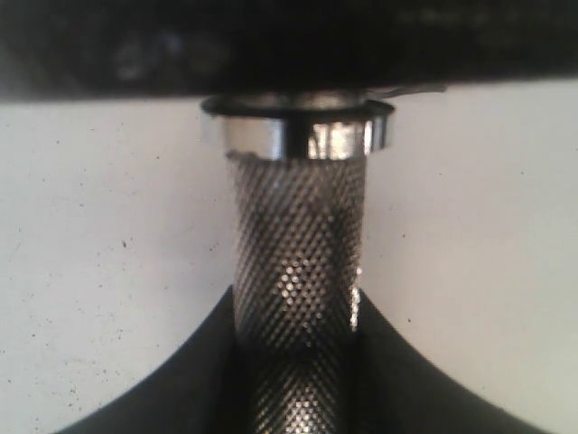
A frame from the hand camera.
point [172, 280] distance from lens	17.6 cm
3D dist point [172, 280] to point [47, 115]	8.2 cm
more distant: point [255, 263] or point [428, 283]	point [428, 283]
point [47, 115] camera range	17.7 cm
depth of point [286, 121]	7.2 cm
distance from camera to point [517, 382]	18.3 cm
camera depth of point [369, 297]	18.1 cm
